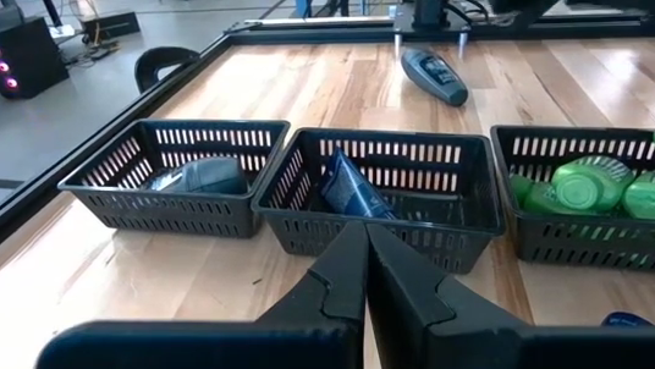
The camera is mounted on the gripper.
| the surface at (561, 23) depth from viewpoint | 678mm |
| closest to lens, the surface at (243, 248) or the surface at (365, 89) | the surface at (243, 248) |
| 3D dist the surface at (365, 89) to the surface at (314, 73) | 105mm |
| depth order the surface at (314, 73) vs the surface at (636, 235) - farther | the surface at (314, 73) |
| 3D distance between the surface at (243, 248) and the surface at (194, 76) | 426mm |
